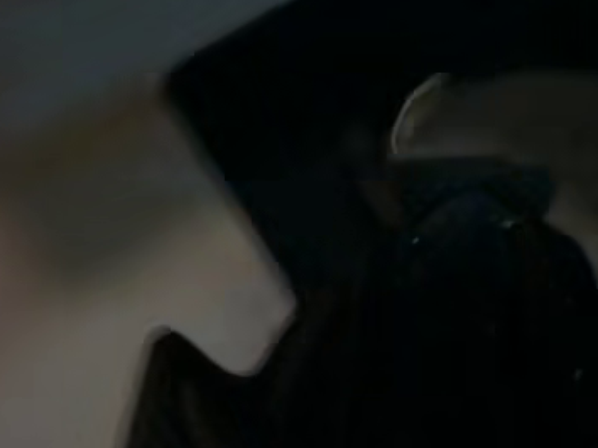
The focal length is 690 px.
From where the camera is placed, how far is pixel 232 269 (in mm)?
790

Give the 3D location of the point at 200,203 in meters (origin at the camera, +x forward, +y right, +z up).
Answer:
(0.776, -0.105, 0.024)

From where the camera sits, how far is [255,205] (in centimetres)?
77.5

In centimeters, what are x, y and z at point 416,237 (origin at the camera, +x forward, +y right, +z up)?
(10.3, 1.8, -0.2)

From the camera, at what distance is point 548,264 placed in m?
0.090

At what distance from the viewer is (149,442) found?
10.4 cm

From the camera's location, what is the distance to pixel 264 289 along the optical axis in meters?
0.794

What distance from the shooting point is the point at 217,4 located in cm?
73.7

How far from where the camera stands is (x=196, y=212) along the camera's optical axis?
777 mm

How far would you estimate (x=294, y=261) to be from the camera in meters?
0.787

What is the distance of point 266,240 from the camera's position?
2.569 ft

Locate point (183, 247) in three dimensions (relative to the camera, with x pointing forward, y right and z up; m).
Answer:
(0.786, -0.124, -0.024)
